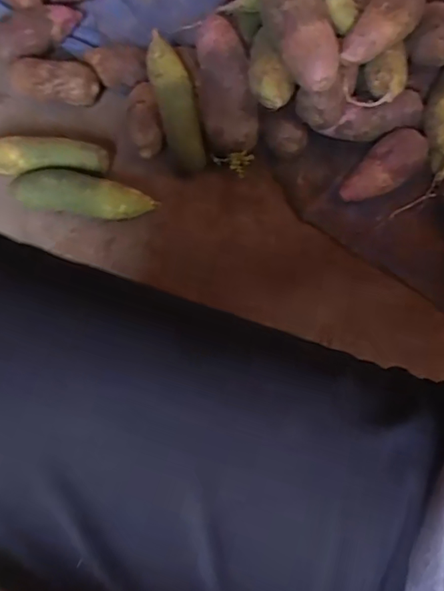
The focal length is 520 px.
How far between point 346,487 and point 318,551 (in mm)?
32

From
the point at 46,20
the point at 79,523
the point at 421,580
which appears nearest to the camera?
the point at 79,523

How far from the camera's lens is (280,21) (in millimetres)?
676

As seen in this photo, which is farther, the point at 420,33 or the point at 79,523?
the point at 420,33

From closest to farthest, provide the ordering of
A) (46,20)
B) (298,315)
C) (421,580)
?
(421,580), (298,315), (46,20)

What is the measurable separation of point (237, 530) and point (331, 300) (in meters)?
0.514

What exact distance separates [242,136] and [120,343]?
57.9 centimetres

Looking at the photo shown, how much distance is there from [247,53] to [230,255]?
0.993ft

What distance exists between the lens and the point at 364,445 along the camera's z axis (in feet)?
0.824

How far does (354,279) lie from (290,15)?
35.6 centimetres

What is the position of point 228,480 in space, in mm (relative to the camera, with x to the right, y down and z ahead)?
(3, 78, 220)

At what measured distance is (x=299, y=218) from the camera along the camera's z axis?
0.759m

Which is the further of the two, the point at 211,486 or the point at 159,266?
the point at 159,266

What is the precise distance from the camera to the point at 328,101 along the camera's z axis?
2.291 feet

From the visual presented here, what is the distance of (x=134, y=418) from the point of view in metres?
0.204

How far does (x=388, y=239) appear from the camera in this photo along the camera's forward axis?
2.409 ft

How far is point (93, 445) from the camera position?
19.8cm

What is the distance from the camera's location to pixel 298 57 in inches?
25.60

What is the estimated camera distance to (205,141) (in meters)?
0.759

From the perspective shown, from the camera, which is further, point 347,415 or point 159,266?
point 159,266

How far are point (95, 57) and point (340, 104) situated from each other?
1.297 feet

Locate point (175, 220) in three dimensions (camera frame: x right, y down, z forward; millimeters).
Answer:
(-67, -109, 755)

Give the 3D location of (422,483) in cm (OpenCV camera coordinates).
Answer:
(10.1, 9.4, 26.1)
